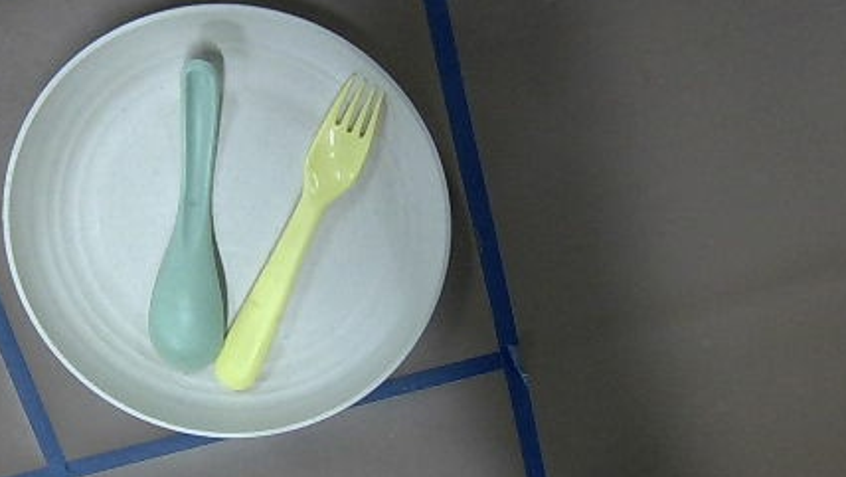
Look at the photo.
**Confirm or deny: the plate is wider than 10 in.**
No.

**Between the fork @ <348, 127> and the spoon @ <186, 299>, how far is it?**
About 4 in.

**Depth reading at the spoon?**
About 17 in.

